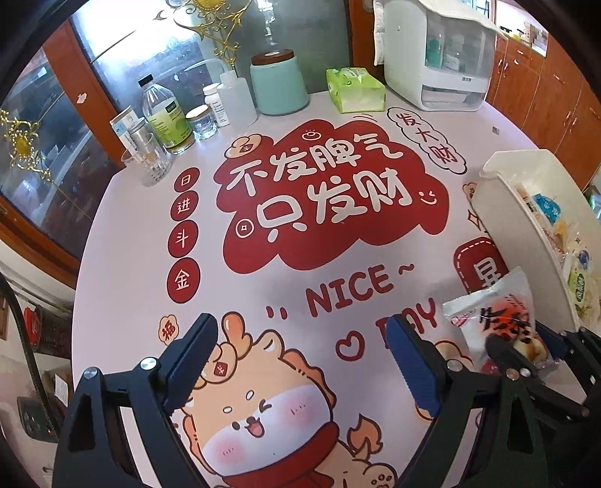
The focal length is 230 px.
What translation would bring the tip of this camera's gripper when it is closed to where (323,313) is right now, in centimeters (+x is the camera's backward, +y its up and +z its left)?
(-9.8, -2.5, -2.6)

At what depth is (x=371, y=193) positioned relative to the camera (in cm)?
29.1

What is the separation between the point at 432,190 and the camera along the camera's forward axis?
0.918 ft

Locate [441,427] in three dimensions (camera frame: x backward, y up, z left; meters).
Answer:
(-0.042, -0.049, -0.041)

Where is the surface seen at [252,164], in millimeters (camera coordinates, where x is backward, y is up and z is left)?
(-352, 147, 75)

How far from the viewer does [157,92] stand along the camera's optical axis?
30.4 centimetres

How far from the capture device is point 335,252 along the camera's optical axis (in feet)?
0.848

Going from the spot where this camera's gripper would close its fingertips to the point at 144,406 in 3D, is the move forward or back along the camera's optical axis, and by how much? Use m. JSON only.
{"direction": "back", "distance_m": 0.083}

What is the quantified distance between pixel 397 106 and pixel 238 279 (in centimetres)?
47.2

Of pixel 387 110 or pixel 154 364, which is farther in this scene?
pixel 387 110

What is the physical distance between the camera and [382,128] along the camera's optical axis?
0.359 m

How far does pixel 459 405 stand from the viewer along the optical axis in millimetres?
48

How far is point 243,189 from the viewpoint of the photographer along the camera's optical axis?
328 mm

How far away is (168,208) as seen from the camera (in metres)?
0.341

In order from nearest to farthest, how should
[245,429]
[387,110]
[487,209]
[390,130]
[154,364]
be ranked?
[154,364]
[245,429]
[487,209]
[390,130]
[387,110]

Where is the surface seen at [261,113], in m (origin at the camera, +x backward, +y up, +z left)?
(-0.438, 0.311, 0.083)

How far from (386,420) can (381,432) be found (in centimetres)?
1.3

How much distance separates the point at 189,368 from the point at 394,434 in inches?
8.00

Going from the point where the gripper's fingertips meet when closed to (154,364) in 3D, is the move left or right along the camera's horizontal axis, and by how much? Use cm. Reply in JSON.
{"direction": "left", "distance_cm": 5.4}

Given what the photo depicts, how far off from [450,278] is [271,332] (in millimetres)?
208

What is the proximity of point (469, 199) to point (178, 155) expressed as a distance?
55.1cm

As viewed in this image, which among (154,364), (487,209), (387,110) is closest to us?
(154,364)

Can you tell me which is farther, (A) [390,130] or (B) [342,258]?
(A) [390,130]

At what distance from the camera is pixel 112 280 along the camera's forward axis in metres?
0.294

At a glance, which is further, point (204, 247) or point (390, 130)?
point (390, 130)

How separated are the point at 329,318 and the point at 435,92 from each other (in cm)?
49.5

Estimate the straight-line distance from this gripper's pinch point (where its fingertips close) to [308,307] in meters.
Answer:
0.106
